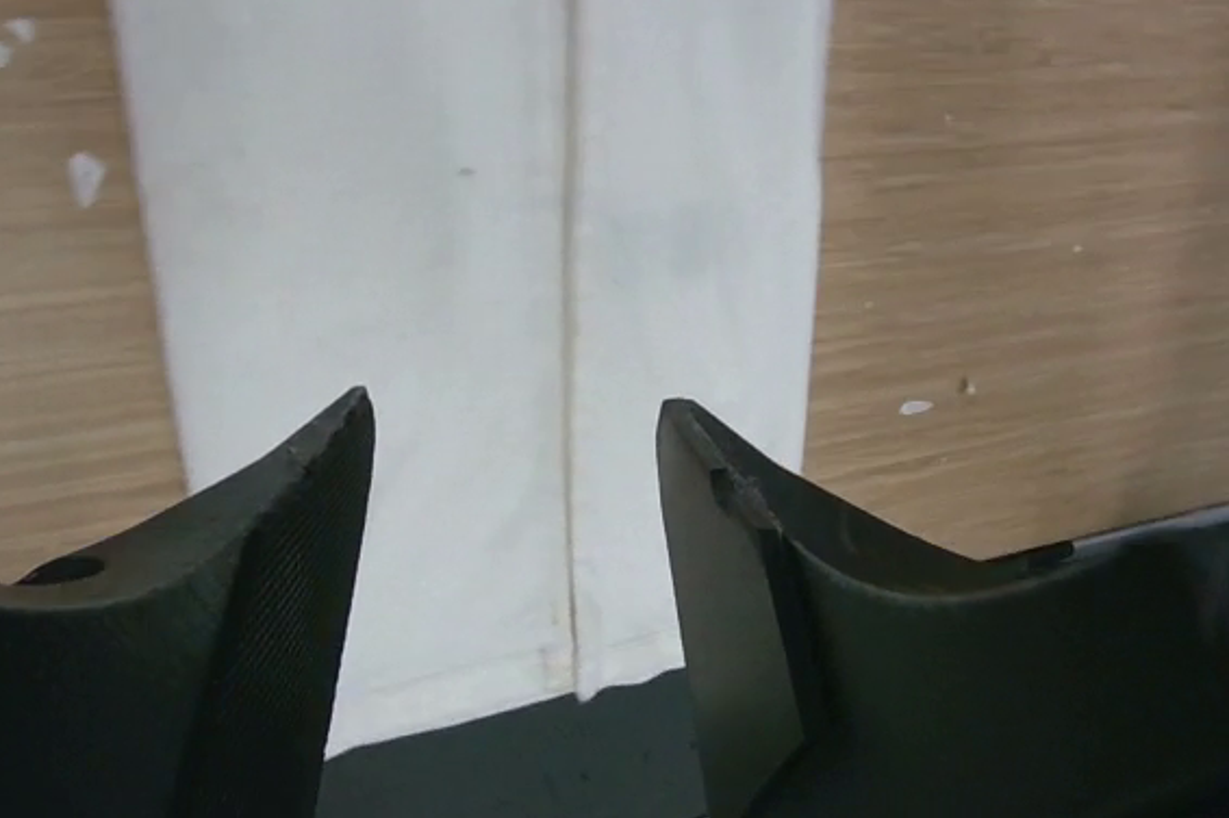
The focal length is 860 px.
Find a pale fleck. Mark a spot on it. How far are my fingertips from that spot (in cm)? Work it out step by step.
Where the fingertips would meet: at (521, 410), depth ≈ 14.9 cm
Pale fleck: at (87, 170), depth ≈ 25.8 cm
Forward = object depth - fingertip depth = 25.8 - 14.9 = 10.9 cm
Right of the fingertips ≈ -13.5 cm
Down from the fingertips ≈ -6.0 cm
Distance = √(forward² + right² + down²) = √(10.9² + (-13.5)² + (-6.0)²) = 18.4 cm
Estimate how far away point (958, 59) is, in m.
0.336
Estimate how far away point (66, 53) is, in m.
0.247
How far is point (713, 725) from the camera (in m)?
0.109
